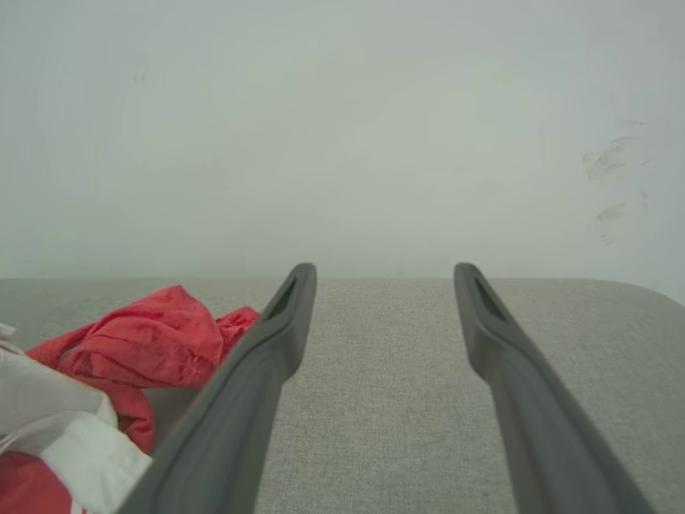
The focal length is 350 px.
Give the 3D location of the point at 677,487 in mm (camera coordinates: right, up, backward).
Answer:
(198, -139, -176)

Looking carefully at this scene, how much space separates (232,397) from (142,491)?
20 mm

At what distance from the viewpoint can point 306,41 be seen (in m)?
0.504

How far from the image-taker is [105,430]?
0.702ft

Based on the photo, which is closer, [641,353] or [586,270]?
[641,353]

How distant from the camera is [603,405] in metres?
0.233

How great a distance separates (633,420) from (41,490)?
370 mm

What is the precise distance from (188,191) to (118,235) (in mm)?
187

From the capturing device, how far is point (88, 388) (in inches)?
8.78

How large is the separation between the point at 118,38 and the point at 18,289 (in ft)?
1.289

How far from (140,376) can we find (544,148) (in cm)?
57.7

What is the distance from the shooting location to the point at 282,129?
1.847ft

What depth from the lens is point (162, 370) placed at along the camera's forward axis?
0.776ft

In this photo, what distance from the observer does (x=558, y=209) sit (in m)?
0.541

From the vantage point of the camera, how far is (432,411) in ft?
0.794

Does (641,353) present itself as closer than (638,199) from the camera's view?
Yes

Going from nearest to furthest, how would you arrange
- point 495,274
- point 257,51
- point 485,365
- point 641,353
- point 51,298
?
point 485,365 → point 641,353 → point 51,298 → point 257,51 → point 495,274

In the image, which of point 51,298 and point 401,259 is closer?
point 51,298

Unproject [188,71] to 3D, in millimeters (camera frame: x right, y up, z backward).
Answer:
(-238, 287, -551)

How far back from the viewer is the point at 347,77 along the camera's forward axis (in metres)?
0.515

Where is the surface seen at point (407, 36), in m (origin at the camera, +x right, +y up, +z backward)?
(0.091, 0.315, -0.479)

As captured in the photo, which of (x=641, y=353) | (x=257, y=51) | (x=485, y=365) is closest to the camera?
(x=485, y=365)

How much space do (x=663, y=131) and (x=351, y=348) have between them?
1.894 feet
